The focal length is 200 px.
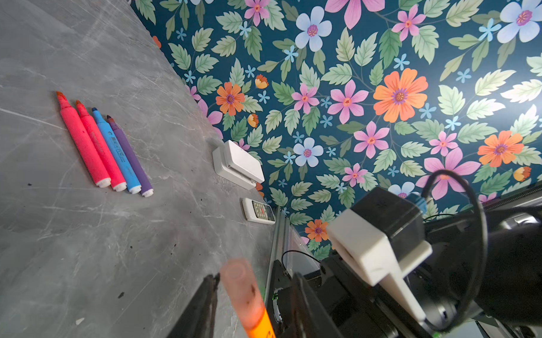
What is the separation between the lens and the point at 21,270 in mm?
141

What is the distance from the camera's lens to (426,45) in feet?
1.621

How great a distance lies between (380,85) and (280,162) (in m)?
0.327

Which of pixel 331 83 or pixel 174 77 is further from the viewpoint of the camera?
pixel 331 83

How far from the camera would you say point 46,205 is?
0.563 ft

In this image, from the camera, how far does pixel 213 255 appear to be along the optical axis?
32.6 centimetres

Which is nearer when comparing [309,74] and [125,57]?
[125,57]

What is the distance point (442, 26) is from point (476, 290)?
546 mm

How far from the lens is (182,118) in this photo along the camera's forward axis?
43.9 centimetres

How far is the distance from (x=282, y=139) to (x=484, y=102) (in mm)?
486

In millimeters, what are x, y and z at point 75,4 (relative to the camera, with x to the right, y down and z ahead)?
(-339, -268, 321)

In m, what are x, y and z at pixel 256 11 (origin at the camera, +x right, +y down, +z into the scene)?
(-0.039, -0.373, 0.506)

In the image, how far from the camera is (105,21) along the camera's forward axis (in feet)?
1.206

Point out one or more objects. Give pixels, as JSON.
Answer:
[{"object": "translucent peach plastic cap", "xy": [239, 287]}]

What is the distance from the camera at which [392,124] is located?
0.563m

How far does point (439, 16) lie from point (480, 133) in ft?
0.940

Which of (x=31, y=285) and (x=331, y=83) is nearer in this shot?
(x=31, y=285)

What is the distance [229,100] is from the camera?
1.936 ft
